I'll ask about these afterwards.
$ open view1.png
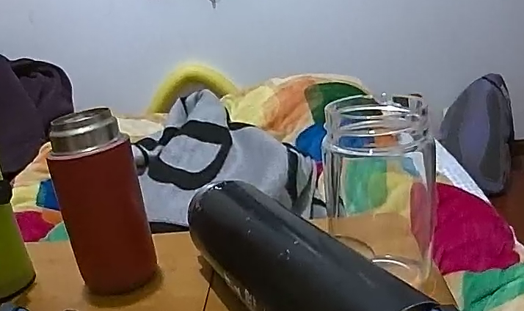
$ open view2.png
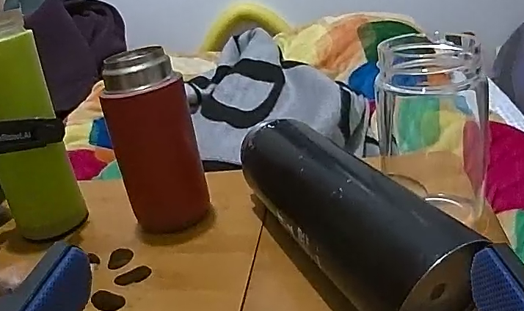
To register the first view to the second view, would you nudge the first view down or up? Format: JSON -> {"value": "up"}
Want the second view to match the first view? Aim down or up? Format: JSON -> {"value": "up"}
